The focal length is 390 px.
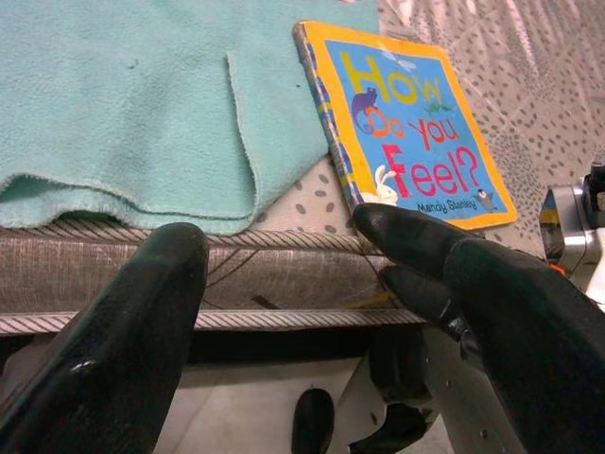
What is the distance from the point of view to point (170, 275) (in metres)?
0.074

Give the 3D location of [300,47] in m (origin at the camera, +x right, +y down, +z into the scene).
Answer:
(-0.005, -0.140, 0.297)

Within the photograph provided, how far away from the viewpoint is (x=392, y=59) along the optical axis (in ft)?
1.122

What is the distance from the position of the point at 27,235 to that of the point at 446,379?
340 mm

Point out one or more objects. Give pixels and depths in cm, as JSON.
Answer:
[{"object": "book", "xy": [406, 143], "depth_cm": 30.7}]

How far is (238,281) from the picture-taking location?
242 mm

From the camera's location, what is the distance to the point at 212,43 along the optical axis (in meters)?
0.263

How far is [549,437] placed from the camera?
0.211ft

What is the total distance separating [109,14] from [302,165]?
154 millimetres

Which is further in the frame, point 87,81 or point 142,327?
point 87,81

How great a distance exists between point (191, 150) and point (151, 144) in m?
0.022

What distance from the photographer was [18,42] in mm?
210

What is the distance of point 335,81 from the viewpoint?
0.295 meters

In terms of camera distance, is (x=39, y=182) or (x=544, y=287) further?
(x=39, y=182)

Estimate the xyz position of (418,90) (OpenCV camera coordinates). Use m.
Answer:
(0.101, -0.122, 0.342)

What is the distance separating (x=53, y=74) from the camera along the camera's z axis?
0.210 metres

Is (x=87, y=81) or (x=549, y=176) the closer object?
(x=87, y=81)

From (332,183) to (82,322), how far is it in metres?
0.226
